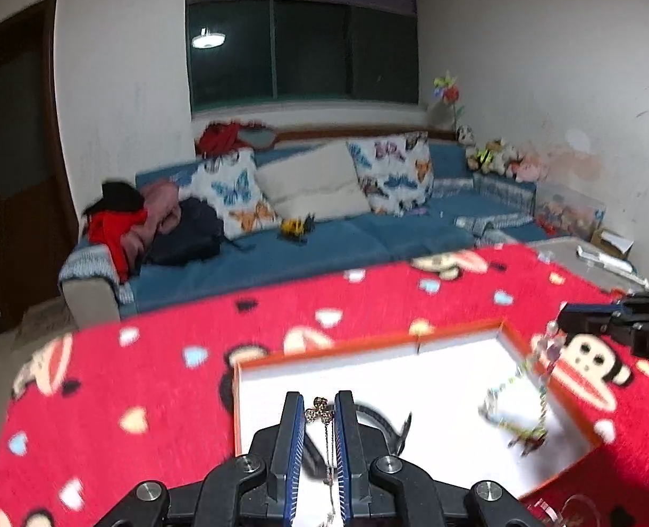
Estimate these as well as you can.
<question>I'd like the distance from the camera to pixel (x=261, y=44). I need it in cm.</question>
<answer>roughly 216.0 cm</answer>
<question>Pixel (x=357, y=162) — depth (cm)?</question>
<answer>roughly 185.8 cm</answer>
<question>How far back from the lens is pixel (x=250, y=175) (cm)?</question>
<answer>roughly 165.6 cm</answer>
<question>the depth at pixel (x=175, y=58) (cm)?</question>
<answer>roughly 143.8 cm</answer>
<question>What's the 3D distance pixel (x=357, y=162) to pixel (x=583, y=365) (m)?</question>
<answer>roughly 1.718 m</answer>
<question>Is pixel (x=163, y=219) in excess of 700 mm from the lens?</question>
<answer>yes</answer>
